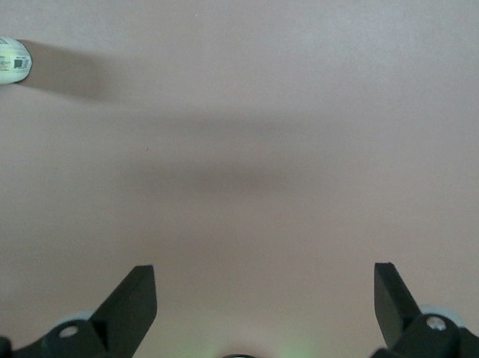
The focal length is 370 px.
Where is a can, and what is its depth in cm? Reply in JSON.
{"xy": [2, 61], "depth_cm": 54.3}
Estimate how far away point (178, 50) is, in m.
0.593
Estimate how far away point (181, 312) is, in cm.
68.3
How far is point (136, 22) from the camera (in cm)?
58.7
